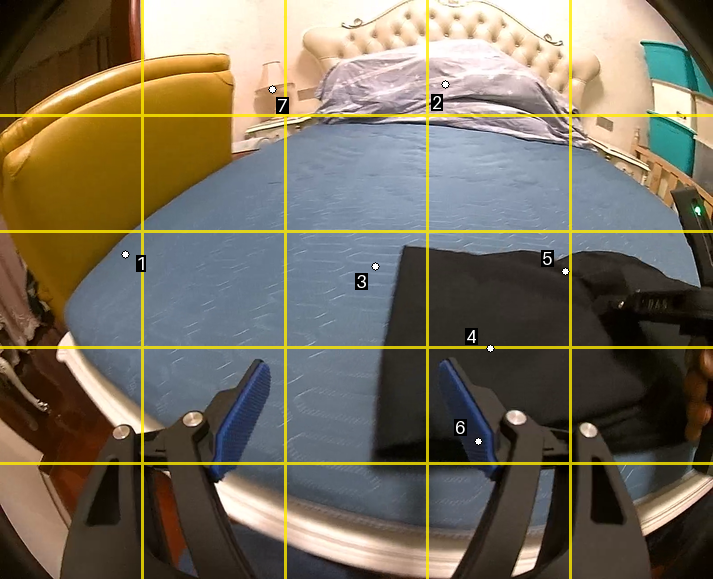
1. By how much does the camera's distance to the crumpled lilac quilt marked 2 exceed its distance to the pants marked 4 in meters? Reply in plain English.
The crumpled lilac quilt marked 2 sits deeper in the scene than the pants marked 4, by 0.773 m.
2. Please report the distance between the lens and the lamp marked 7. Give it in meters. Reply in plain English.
The lamp marked 7 is at a depth of 1.557 m.
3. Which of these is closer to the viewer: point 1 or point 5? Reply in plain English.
In the depth comparison of point 1 and point 5, the closer one is point 5.
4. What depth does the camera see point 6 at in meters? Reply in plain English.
The depth of point 6 is 0.069 m.
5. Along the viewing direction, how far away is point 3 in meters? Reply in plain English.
In this image, the depth of point 3 is roughly 0.316 m.
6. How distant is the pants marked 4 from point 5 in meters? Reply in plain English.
Between point 5 and the pants marked 4, the distance is 0.161 m.
